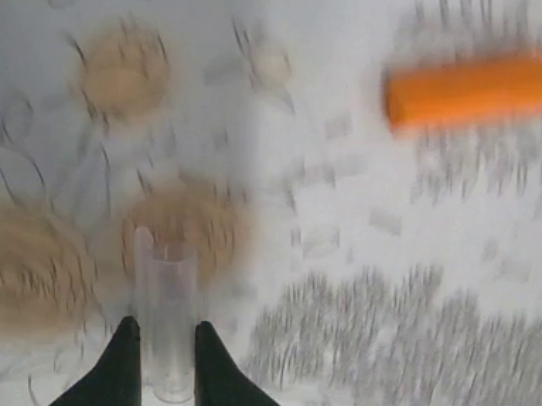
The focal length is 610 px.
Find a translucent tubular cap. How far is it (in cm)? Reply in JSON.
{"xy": [167, 261], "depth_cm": 14.4}
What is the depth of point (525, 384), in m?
0.166
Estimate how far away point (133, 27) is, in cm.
11.9
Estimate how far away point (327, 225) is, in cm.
14.1
